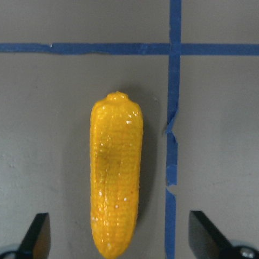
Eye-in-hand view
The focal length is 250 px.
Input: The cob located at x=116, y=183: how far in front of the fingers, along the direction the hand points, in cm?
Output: That'd be 2.7 cm.
